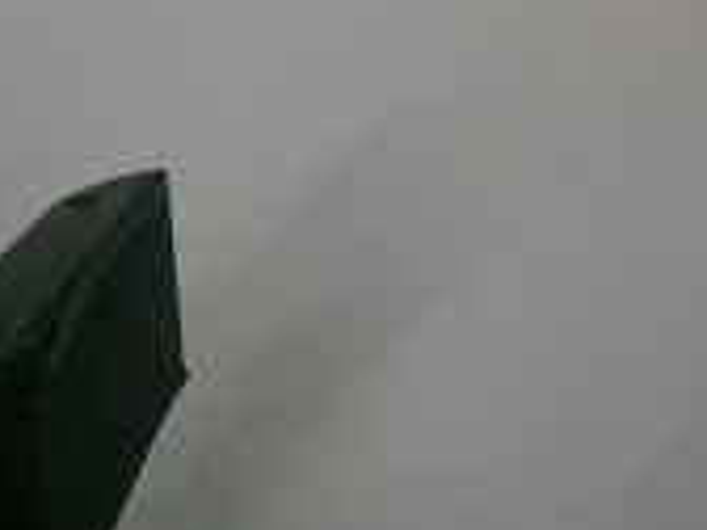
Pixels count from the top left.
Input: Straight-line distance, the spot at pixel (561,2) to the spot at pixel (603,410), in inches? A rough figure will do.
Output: 4 inches
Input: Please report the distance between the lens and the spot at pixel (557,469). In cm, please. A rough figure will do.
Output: 16 centimetres
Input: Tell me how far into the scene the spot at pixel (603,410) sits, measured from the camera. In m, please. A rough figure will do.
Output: 0.17 metres
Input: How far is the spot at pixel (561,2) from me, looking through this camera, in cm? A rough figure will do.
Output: 20 centimetres
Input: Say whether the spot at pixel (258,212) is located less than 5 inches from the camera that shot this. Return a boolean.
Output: False
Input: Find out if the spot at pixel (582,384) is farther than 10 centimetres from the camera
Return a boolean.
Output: True
